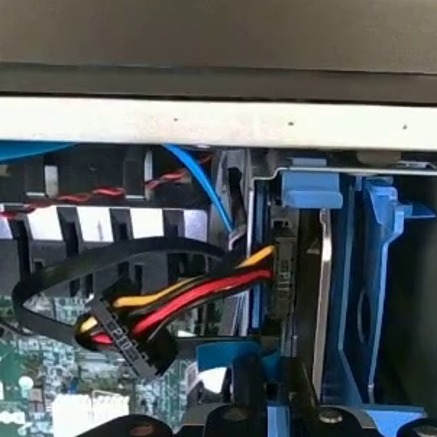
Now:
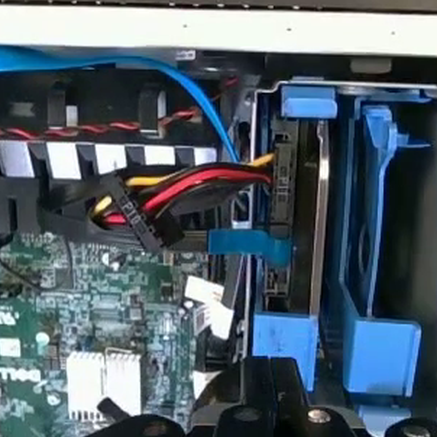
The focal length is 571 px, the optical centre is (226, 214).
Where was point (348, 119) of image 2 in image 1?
[348, 190]
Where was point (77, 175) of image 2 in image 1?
[58, 237]
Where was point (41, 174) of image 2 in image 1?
[19, 235]
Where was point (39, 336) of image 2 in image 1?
[23, 380]
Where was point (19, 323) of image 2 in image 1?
[1, 366]
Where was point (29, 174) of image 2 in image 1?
[7, 235]
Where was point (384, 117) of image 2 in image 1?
[389, 196]
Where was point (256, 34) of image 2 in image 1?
[255, 128]
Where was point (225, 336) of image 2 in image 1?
[217, 390]
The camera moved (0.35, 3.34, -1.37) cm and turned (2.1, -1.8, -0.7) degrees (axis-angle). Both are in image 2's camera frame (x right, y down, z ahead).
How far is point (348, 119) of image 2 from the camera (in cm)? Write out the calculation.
Match in image 1: (348, 190)
Lens distortion: small
Without the rotation = (348, 190) rotated by (-2.1, 1.8, 0.7) degrees = (367, 212)
Disparity in y = 212 − 119 = 93 px
Pixels from centre = 212 − 214 = -2 px
Depth = (focal length × move down − pixels from centre × move ahead) / disparity = (571 × 3.34 − (-2) × (-1.37)) / 93 = (1907.14 − 2.74) / 93 = 1904.4 / 93 = 20.5 cm
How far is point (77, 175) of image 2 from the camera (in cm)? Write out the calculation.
Match in image 1: (58, 237)
Lens distortion: small
Without the rotation = (58, 237) rotated by (-2.1, 1.8, 0.7) degrees = (77, 256)
Disparity in y = 256 − 175 = 81 px
Pixels from centre = 256 − 214 = 42 px
Depth = (focal length × move down − pixels from centre × move ahead) / disparity = (571 × 3.34 − 42 × (-1.37)) / 81 = (1907.14 − (-57.54)) / 81 = 1964.68 / 81 = 24.3 cm
